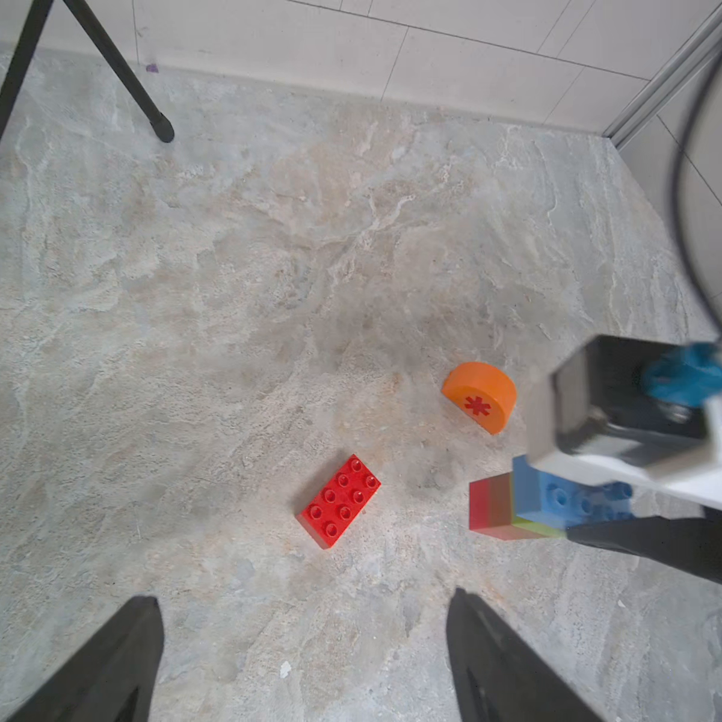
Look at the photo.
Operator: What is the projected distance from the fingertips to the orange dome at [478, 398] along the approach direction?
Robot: about 252 millimeters
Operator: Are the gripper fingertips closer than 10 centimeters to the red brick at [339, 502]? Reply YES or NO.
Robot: NO
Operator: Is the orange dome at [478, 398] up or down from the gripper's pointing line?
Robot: down
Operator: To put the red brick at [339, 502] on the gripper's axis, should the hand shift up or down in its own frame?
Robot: down
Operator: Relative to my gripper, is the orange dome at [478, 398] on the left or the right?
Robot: right
